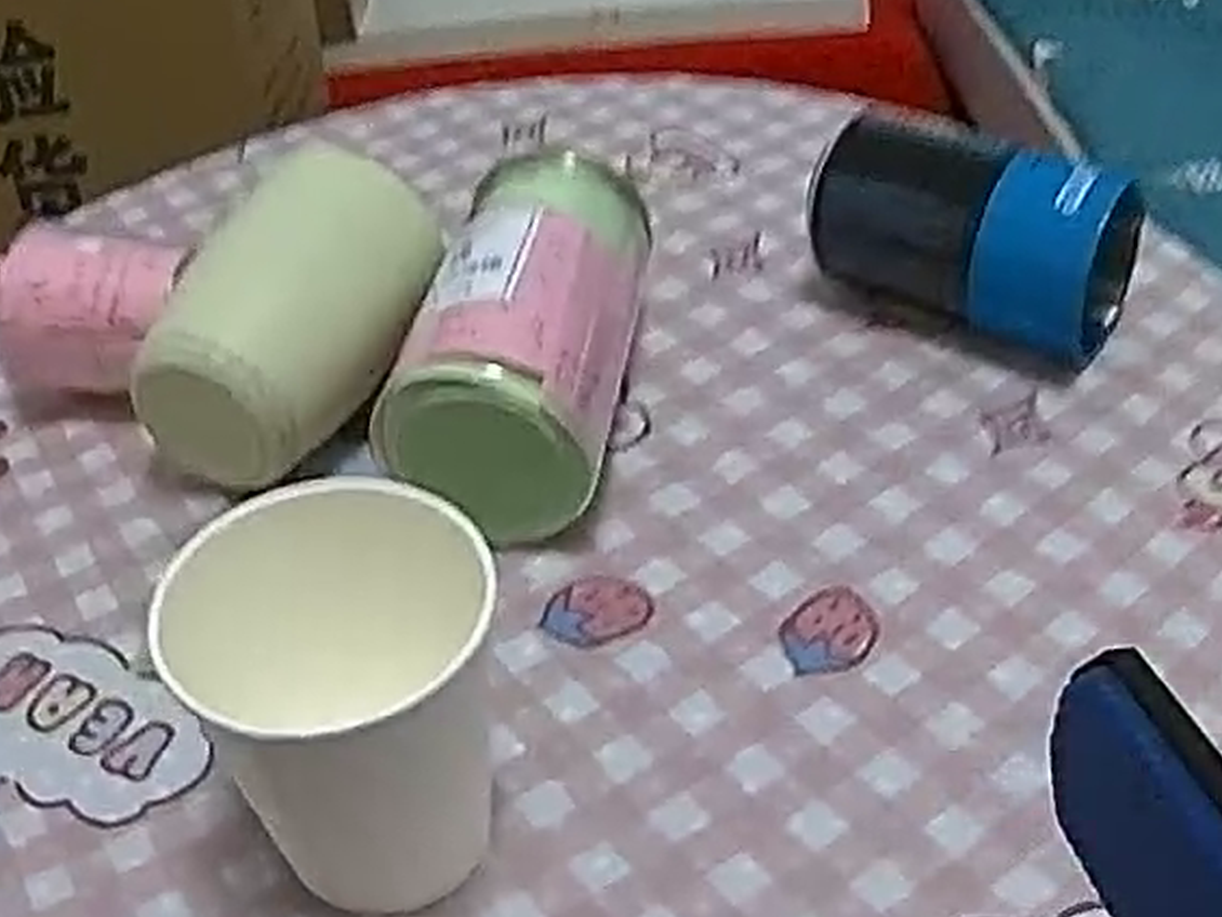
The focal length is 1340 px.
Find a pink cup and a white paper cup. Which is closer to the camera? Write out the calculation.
Pink cup: pixel (70, 312), depth ≈ 46.7 cm
White paper cup: pixel (321, 623), depth ≈ 30.2 cm
Comparison: 30.2 < 46.7
Answer: white paper cup
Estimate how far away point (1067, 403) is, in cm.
43.3
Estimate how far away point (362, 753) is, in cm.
25.4
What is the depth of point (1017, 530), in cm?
38.5
